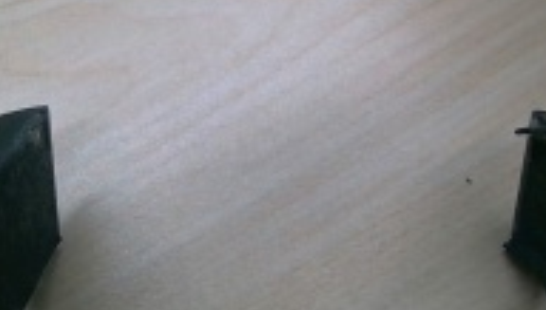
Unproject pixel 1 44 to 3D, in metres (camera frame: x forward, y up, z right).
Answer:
(0.115, 0.022, -0.053)

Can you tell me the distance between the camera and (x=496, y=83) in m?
0.118

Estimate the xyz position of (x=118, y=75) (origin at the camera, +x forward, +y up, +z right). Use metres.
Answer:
(0.114, 0.015, -0.029)

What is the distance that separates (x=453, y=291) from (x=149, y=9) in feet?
0.250

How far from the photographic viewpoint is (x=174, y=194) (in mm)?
104

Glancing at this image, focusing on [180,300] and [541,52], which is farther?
[541,52]

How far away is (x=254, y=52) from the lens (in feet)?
0.386

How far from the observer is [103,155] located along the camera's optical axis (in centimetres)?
10.6

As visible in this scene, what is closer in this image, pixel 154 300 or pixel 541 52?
pixel 154 300

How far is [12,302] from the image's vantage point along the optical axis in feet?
0.253

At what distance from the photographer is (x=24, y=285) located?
8.2 cm

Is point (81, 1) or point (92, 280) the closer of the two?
point (92, 280)

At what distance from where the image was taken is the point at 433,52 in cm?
12.0

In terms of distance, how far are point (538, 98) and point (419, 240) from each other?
38 millimetres

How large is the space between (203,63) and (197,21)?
10 mm

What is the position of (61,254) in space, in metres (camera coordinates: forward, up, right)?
(0.098, -0.016, -0.034)

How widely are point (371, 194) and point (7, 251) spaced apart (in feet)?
0.193

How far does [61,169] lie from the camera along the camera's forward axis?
0.105 meters

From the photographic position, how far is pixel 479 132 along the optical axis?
0.371 ft
